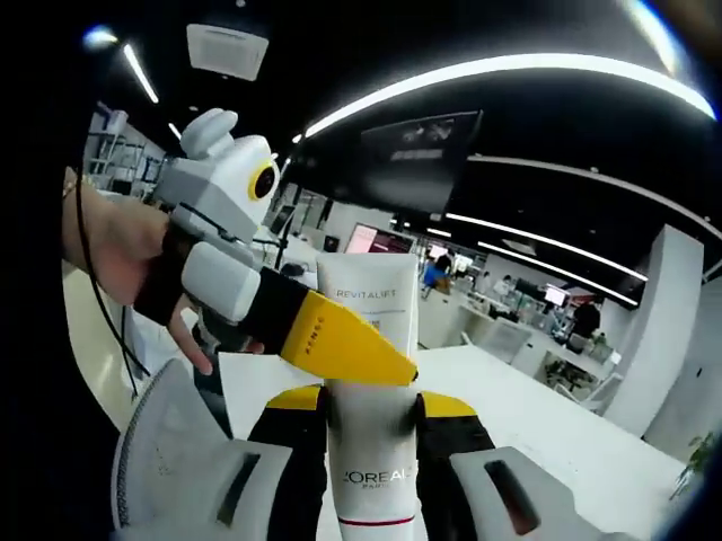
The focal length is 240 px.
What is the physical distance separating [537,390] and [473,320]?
1845 mm

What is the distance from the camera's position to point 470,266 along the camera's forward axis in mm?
5659

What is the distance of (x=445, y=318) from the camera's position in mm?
2813

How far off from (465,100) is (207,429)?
9.632 feet

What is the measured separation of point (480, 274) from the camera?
18.378ft

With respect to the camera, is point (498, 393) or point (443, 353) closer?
point (498, 393)

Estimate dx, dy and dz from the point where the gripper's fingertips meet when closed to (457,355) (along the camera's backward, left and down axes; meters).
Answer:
(-0.839, -0.350, 0.272)

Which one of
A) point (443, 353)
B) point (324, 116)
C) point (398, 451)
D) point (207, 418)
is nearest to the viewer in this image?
point (398, 451)

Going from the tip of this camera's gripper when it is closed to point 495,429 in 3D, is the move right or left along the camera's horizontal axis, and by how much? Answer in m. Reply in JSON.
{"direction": "right", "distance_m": 0.305}

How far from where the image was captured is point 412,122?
68.6cm

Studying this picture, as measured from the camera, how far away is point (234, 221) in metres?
0.129

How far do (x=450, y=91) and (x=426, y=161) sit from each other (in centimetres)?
213.9

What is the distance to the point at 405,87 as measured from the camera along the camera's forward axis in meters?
1.651

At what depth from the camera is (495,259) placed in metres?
5.660

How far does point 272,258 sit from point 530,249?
18.961ft

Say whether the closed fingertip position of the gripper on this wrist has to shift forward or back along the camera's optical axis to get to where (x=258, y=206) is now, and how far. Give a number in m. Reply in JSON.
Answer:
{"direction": "forward", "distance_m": 0.021}

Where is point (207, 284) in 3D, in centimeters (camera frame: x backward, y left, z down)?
(-8.0, 6.9, 0.1)

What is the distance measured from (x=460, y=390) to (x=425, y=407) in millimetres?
689

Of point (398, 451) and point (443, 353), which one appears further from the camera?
point (443, 353)

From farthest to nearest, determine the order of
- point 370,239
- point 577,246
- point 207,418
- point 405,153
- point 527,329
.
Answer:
point 577,246
point 527,329
point 370,239
point 405,153
point 207,418

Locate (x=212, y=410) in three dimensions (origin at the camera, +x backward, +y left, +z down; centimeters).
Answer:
(-30.3, 29.0, 23.2)

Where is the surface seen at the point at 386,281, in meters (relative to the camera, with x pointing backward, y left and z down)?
(-0.127, -0.006, 0.000)

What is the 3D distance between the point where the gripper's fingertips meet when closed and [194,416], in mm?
252

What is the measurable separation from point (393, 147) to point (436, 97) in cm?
210.8

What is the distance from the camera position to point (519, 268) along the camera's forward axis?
5.301 m

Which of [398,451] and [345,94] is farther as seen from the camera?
[345,94]

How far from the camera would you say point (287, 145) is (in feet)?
12.974
